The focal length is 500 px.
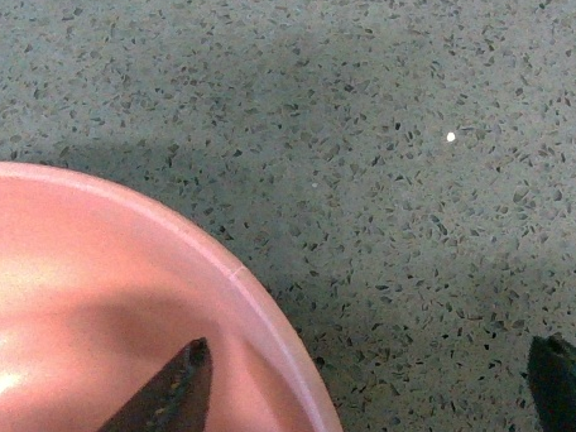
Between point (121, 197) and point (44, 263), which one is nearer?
point (121, 197)

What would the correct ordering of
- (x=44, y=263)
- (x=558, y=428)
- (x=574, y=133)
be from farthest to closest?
(x=574, y=133) → (x=44, y=263) → (x=558, y=428)

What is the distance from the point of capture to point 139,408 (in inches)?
3.07

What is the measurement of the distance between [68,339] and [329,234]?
0.249ft

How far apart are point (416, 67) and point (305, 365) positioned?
0.385ft

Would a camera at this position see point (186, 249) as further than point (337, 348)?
No

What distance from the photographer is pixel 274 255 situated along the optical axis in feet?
0.475

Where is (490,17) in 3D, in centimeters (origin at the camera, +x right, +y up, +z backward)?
(6.8, 6.7, -16.8)

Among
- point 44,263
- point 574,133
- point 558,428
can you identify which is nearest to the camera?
point 558,428

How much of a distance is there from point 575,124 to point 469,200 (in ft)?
0.141

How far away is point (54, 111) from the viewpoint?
17.0 centimetres

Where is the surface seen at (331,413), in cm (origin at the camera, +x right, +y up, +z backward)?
(0.7, -3.1, -7.6)

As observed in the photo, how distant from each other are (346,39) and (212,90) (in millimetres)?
48

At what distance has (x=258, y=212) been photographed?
0.492 ft

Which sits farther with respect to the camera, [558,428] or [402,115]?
[402,115]

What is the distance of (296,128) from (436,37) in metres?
0.057

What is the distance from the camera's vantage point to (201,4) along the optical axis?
18.0 centimetres

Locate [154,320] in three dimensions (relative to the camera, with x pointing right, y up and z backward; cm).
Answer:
(-3.4, -2.6, -12.8)

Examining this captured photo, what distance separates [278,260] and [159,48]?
0.086m

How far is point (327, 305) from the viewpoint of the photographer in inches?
5.44

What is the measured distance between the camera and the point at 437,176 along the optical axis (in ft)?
0.488

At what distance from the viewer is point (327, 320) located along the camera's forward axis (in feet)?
0.449

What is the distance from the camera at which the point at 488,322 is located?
0.434 ft
